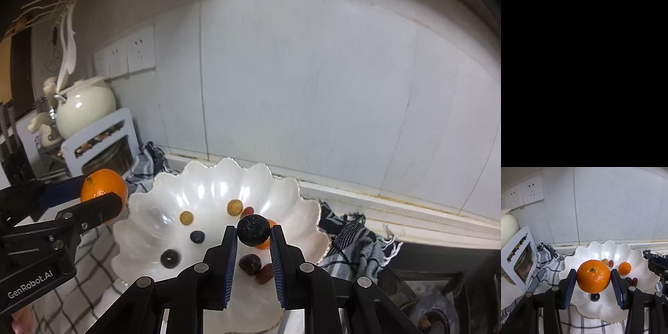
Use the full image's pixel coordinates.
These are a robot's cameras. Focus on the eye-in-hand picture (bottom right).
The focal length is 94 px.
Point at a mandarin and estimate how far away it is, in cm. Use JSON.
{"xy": [593, 278], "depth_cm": 10.4}
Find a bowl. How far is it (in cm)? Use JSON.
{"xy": [644, 260], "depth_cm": 28.9}
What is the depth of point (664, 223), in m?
0.344
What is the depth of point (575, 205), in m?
0.290
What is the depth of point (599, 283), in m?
0.105
